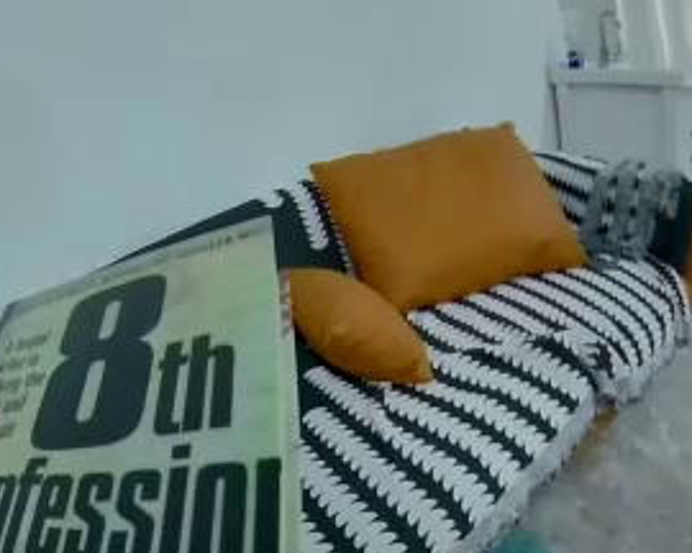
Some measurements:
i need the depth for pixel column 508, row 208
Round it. 87cm
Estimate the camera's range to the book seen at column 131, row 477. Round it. 8cm
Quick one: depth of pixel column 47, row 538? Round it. 7cm
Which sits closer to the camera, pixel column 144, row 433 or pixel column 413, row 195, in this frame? Pixel column 144, row 433
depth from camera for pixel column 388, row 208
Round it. 84cm
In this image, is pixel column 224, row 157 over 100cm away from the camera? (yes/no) No
